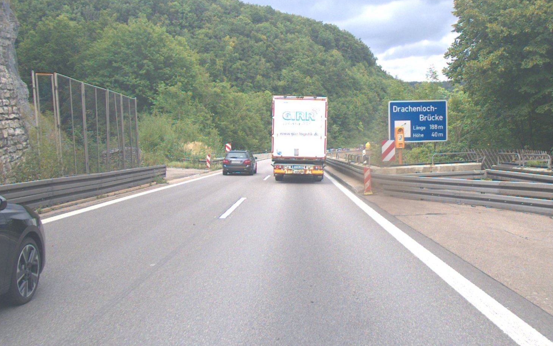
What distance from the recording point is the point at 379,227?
484 inches

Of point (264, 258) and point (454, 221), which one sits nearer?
point (264, 258)

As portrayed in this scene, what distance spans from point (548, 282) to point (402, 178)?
1306cm

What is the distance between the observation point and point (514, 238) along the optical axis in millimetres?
10364

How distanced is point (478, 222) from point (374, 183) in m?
10.5

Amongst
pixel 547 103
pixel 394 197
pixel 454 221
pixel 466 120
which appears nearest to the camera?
pixel 454 221

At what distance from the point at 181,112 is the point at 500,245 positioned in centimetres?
7007

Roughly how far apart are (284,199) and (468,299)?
12.9 m

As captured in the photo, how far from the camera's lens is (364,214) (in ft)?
48.7

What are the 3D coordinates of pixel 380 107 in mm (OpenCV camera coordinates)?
(7551, -4512, 43744)

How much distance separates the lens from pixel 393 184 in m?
20.3

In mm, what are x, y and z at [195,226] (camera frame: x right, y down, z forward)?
(-1590, 1007, 12168)

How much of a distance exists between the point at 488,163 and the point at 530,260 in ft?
55.8

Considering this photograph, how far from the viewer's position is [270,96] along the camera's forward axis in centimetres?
2751

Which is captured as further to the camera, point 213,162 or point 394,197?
point 213,162

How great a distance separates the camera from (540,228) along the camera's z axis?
37.6ft

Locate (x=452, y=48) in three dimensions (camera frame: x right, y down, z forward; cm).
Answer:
(711, -480, 2402)

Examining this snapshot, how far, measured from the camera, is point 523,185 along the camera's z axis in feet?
48.1

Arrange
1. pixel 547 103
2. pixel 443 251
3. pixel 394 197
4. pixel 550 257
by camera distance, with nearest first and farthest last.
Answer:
1. pixel 550 257
2. pixel 443 251
3. pixel 394 197
4. pixel 547 103

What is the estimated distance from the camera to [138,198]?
1846 cm

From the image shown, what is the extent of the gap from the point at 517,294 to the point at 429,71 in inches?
1408

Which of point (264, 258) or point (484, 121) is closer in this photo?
point (264, 258)

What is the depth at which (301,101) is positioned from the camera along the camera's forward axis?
2747 centimetres
